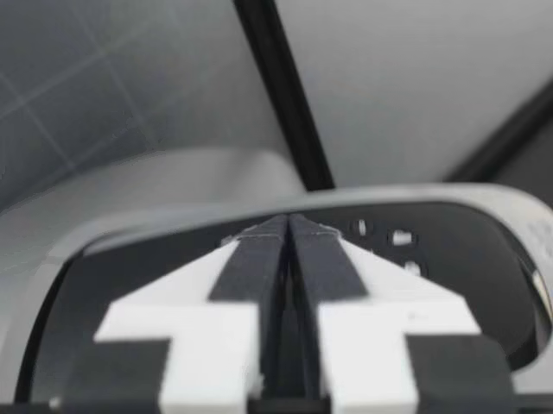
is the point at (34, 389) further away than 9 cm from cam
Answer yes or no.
yes
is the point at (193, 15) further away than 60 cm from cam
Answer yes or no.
no
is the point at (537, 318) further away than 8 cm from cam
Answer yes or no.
yes
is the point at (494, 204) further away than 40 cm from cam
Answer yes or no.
no
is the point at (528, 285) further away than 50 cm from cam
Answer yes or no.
no
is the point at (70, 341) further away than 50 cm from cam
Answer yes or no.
no
